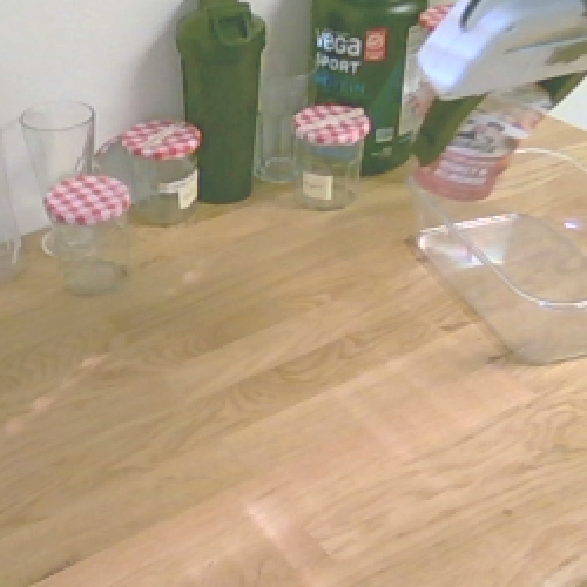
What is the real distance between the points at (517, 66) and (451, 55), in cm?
4.4
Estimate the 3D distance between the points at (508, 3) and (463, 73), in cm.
5.0
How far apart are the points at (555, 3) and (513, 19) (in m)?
0.03
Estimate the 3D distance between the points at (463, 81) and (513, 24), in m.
0.05
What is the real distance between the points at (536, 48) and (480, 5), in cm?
5.0
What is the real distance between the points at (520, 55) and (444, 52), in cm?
4.5
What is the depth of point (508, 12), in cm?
54.1
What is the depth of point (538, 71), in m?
0.60
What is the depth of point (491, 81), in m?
0.59
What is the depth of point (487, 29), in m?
0.55
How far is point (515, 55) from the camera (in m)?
0.57
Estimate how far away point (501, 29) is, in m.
0.55
